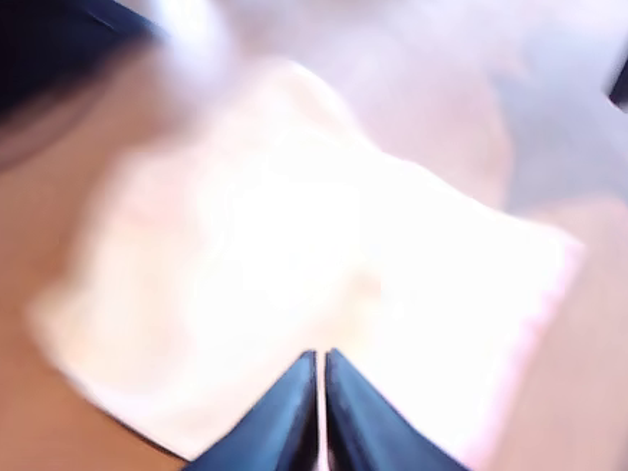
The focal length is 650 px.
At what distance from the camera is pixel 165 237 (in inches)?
14.73

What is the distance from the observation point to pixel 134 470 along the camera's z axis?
1.015 feet

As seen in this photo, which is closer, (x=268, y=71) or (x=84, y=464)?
(x=84, y=464)

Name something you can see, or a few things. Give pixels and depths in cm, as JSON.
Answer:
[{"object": "towel", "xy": [303, 266], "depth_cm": 38.7}]

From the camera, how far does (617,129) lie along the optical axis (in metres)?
0.467

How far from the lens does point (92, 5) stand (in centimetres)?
54.8

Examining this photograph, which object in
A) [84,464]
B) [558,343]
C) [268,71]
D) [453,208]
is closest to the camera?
[84,464]

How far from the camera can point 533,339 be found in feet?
1.179

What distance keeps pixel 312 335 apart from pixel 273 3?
33.5cm

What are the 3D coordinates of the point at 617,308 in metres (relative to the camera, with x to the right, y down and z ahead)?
(0.171, 0.041, 0.373)

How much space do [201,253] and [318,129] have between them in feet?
0.465

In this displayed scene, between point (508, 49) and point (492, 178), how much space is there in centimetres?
14.9

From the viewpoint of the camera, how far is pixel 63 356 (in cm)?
34.3

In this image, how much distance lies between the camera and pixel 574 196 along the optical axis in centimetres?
42.6

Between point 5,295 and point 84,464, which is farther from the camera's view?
point 5,295

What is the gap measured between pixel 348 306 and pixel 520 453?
0.115m

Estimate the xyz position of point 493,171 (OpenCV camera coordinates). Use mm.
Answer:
(121, -43, 440)

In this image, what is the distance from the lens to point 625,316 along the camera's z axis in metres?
0.369
